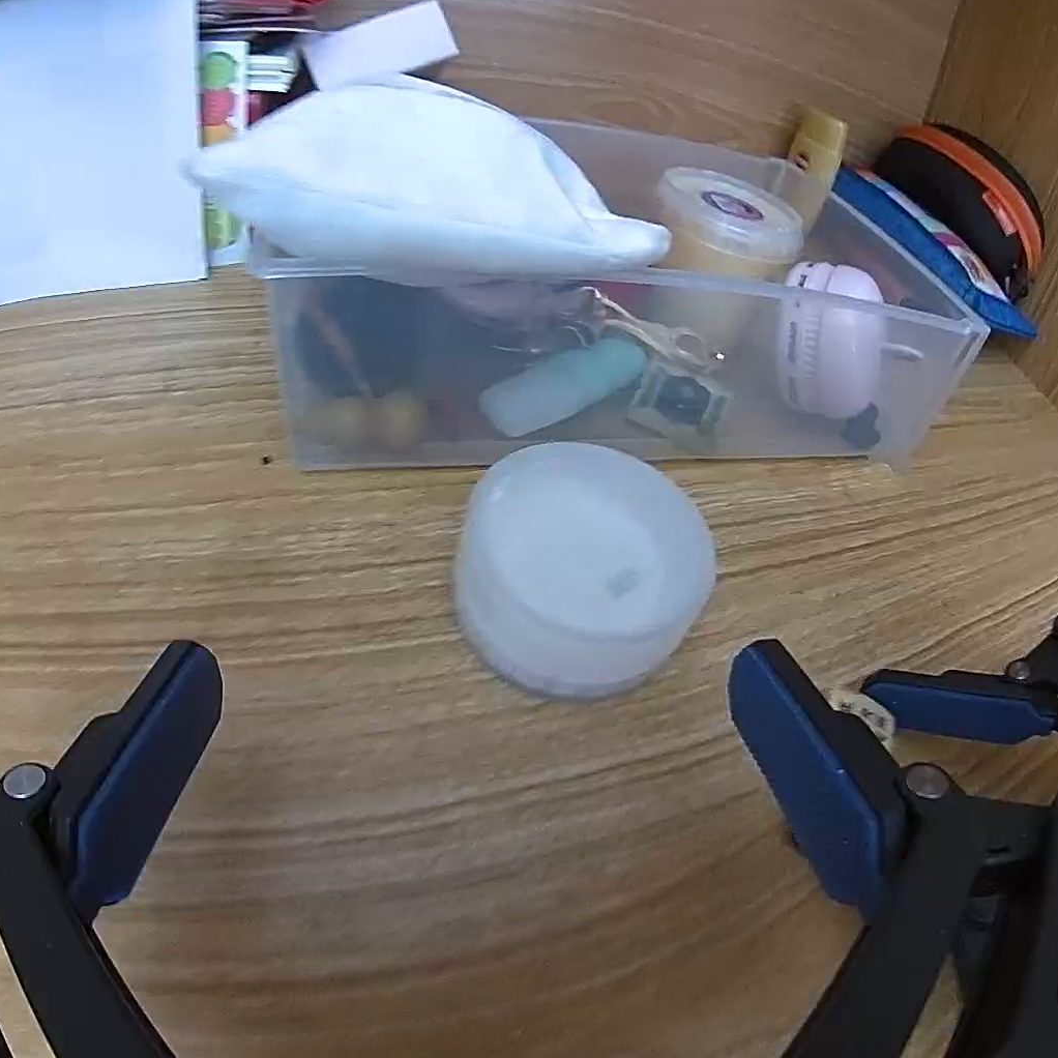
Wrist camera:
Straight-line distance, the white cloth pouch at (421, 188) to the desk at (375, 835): 141 millimetres.
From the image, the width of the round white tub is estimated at 60 millimetres.
